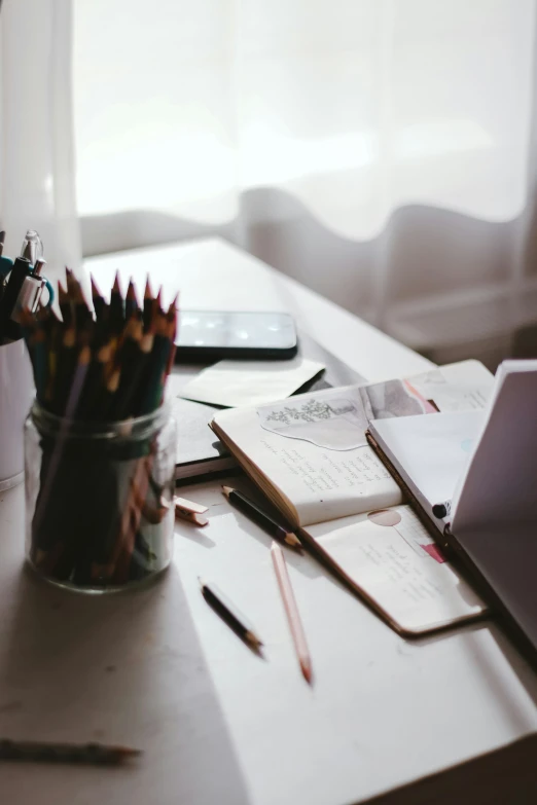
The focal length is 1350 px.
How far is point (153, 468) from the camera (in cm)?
84.3
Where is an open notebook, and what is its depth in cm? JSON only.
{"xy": [357, 486], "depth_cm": 94.4}
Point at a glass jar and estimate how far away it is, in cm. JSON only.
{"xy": [99, 499], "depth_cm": 82.3}
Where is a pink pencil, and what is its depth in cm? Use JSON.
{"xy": [291, 611], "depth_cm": 84.4}
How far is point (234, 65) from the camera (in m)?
1.505
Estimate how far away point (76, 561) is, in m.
0.845
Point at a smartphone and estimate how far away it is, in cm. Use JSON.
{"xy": [235, 335], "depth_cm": 117.9}
